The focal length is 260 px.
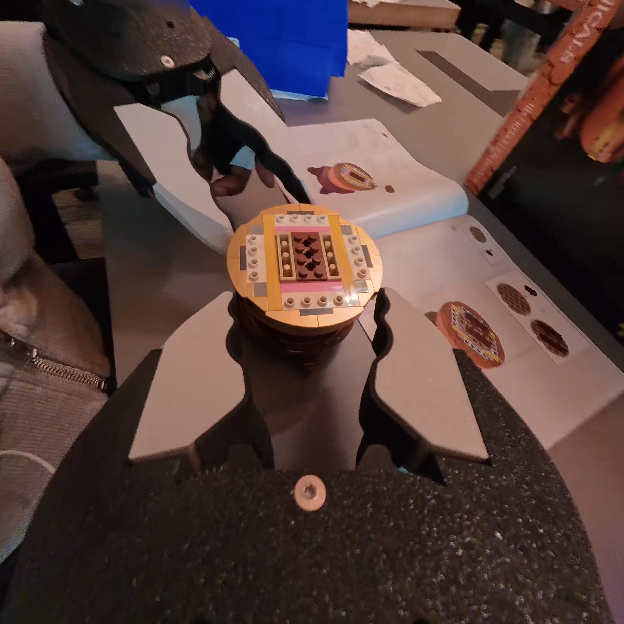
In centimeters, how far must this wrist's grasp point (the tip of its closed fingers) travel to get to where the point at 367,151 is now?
26.3

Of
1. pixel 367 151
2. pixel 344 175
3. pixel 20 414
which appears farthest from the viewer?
pixel 367 151

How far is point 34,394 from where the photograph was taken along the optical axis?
0.14 meters

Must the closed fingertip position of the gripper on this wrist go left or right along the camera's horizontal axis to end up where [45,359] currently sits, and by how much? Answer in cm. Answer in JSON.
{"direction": "left", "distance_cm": 14.8}

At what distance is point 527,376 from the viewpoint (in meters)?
0.19

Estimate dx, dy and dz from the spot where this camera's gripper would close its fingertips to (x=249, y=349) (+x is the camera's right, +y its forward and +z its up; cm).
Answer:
(-4.1, 3.4, -3.6)

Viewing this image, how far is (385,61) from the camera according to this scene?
1.482ft

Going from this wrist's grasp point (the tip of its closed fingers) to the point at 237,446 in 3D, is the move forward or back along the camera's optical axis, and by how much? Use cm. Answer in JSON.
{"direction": "back", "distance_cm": 8.4}

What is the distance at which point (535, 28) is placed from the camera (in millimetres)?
1346

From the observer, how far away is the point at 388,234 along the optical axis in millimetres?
250

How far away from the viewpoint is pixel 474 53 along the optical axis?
0.56m

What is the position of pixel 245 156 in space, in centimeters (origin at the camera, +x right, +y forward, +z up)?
(-4.8, 18.9, 11.2)

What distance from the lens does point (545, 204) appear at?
0.795ft

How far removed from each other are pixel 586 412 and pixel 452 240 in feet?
0.55

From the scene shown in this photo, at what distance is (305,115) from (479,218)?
0.25 meters

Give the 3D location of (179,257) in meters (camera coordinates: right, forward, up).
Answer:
(-0.104, 0.207, 0.043)

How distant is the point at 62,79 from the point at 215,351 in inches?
6.06

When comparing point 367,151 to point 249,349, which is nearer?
point 249,349

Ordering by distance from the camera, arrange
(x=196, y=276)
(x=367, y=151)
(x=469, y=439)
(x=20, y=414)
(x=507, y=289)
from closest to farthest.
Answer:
(x=469, y=439) → (x=20, y=414) → (x=196, y=276) → (x=507, y=289) → (x=367, y=151)

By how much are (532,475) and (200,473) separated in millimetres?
75

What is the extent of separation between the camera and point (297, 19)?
0.942 feet

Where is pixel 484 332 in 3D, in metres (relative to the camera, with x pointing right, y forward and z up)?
(0.138, 0.209, -0.016)

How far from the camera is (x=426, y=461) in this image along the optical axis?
6.1 centimetres

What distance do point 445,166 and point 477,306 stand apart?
0.672ft

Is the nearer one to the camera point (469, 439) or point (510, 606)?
point (510, 606)

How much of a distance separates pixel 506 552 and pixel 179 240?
0.24 m

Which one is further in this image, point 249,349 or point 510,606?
point 249,349
